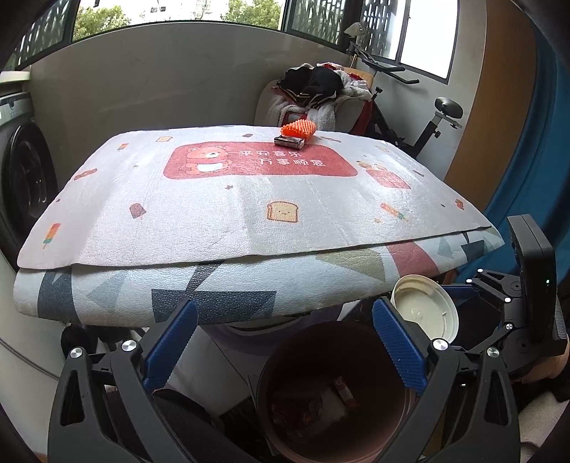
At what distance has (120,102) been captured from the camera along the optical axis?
0.693 meters

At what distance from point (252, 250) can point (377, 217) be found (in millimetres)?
198

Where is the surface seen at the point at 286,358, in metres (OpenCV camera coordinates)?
(0.005, 0.194, 0.311)

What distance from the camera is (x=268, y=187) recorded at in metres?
0.330

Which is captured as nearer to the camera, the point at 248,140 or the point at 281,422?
the point at 281,422

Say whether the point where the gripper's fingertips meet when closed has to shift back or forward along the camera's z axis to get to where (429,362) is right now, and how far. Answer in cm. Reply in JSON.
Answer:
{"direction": "back", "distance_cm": 7.2}

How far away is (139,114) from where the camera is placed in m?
0.818

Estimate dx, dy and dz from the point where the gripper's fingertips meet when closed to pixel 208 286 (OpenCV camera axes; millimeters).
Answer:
(-69, 12, 62)

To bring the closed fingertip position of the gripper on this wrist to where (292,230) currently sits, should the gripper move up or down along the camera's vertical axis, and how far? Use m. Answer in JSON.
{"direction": "up", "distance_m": 0.043}

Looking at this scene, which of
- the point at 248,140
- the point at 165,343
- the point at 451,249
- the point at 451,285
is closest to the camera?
the point at 165,343

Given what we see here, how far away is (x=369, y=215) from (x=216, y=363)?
576 mm

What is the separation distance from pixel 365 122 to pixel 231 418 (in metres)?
1.554

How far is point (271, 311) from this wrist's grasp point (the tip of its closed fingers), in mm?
72

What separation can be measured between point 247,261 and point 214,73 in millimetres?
1230

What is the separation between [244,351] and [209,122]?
3.980 ft

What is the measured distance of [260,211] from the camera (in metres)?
0.281

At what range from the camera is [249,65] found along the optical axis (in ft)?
3.327

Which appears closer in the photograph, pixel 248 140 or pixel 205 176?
pixel 205 176

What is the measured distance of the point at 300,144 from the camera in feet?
1.537

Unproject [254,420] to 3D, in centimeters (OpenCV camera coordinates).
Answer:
(-7.9, 49.3, 43.2)

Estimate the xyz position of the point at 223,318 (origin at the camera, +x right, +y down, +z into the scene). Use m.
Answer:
(-0.053, 0.073, 0.180)

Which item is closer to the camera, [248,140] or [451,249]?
[451,249]

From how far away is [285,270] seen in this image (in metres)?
0.219

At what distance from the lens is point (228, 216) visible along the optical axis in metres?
0.265

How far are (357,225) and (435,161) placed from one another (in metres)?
1.510

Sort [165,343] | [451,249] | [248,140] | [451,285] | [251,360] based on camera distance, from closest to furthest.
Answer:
[165,343] < [451,285] < [451,249] < [248,140] < [251,360]

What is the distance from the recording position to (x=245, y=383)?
51.9 centimetres
